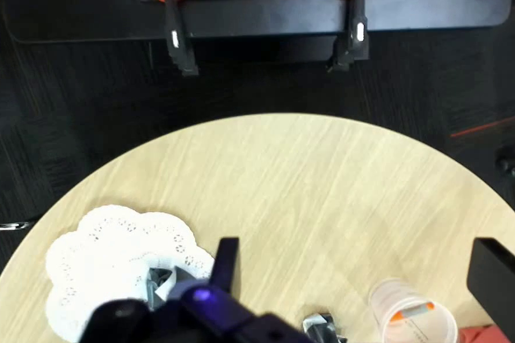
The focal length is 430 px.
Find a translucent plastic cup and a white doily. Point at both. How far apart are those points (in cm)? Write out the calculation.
Translucent plastic cup: at (416, 321), depth ≈ 59.1 cm
White doily: at (124, 242), depth ≈ 57.8 cm
Offset across the image ≈ 41.6 cm
Depth offset = 59.1 − 57.8 = 1.3 cm
Straight-line distance = √(offset across the image² + depth offset²) = √(41.6² + 1.3²) = 41.6 cm
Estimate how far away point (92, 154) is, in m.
1.31
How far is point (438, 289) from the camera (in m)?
0.63
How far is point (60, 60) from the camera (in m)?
1.25
